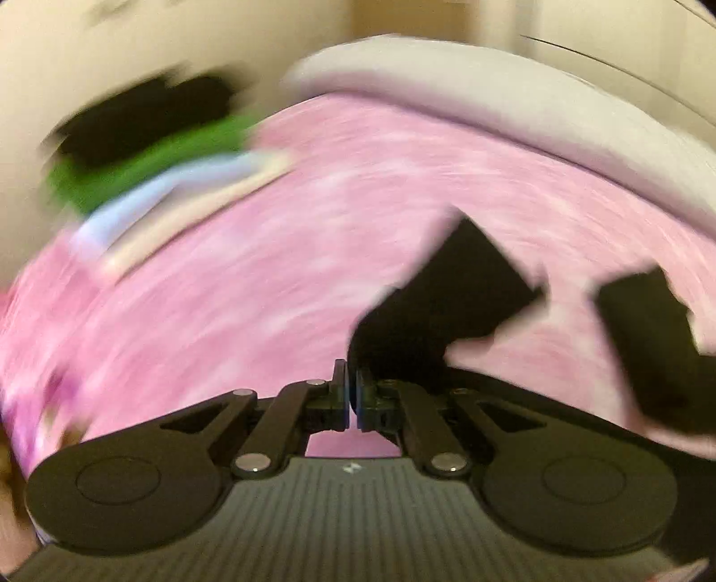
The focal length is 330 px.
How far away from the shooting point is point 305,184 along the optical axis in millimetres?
468

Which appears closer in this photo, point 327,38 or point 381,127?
point 381,127

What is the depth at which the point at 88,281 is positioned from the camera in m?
0.31

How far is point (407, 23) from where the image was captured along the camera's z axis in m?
1.55

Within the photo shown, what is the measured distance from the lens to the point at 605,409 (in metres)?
0.23

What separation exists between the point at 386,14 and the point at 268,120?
1629 mm

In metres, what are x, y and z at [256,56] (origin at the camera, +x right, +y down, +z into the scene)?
(-0.496, -1.143, 1.320)

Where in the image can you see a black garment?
(466,287)

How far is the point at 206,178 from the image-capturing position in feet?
1.20

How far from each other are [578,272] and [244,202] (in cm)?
44.6

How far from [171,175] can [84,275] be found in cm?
17.0

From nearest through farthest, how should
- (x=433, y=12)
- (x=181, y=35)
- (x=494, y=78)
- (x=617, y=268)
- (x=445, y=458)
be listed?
1. (x=445, y=458)
2. (x=617, y=268)
3. (x=494, y=78)
4. (x=181, y=35)
5. (x=433, y=12)

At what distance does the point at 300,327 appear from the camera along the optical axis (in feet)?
0.96

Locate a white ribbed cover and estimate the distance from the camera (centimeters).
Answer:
(515, 103), 58.3 centimeters

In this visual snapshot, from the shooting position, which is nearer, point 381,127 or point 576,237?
point 576,237

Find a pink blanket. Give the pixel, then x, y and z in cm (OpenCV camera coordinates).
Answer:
(278, 251), at (-8.7, -4.0, 36.3)

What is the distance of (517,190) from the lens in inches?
18.87

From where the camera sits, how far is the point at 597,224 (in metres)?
0.42

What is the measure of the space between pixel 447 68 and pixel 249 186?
1.843ft

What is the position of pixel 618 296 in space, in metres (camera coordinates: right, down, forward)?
(0.313, 0.011, 0.312)
